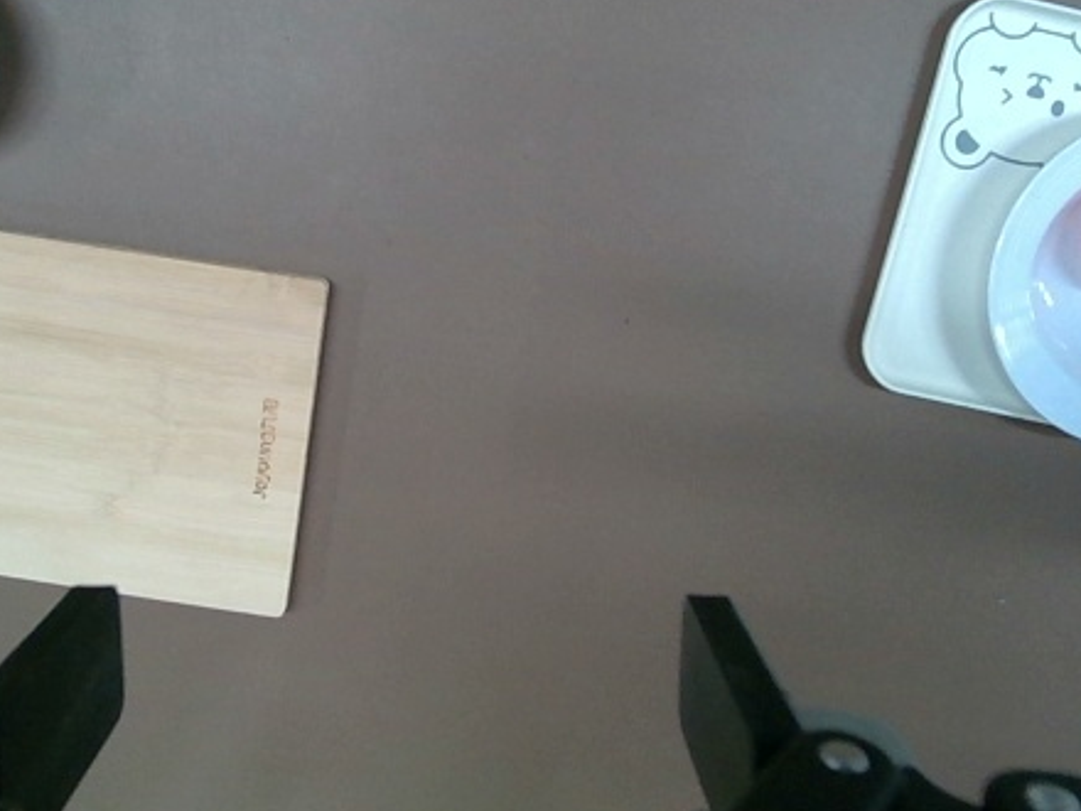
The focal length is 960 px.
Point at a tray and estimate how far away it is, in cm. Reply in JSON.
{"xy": [1035, 74], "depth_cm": 61.7}
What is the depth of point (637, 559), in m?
0.67
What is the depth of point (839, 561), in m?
0.67
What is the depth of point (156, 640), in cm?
67.4
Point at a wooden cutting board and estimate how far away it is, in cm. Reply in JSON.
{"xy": [119, 399], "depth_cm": 63.7}
